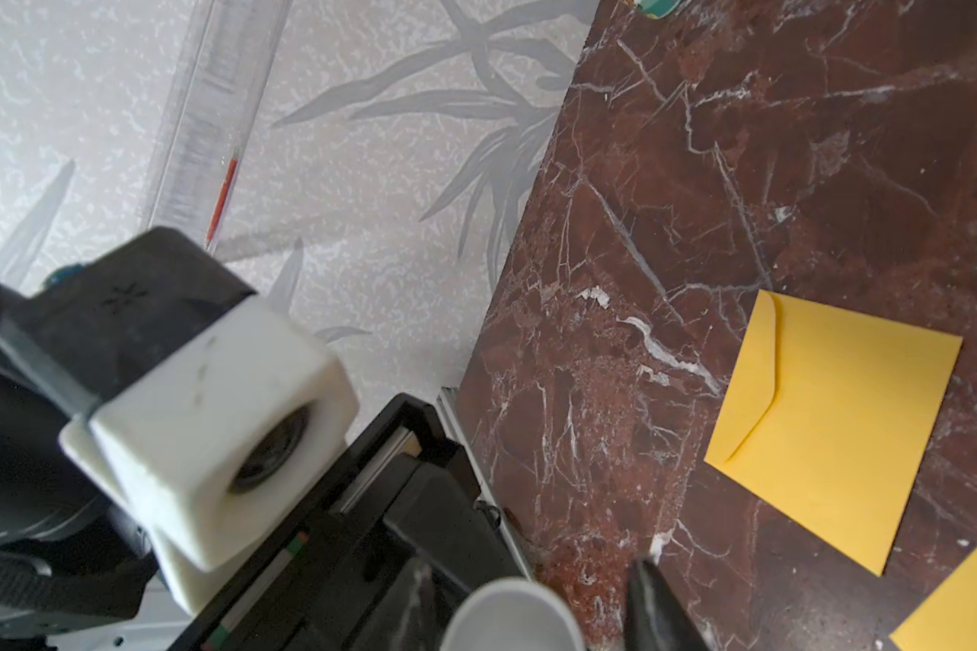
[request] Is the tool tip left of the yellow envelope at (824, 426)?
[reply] yes
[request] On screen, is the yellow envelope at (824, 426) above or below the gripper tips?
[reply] above
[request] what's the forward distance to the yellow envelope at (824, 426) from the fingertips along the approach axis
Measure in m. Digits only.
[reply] 0.154
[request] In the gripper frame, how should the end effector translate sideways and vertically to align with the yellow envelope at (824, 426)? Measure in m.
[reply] right: 0.159; down: 0.098
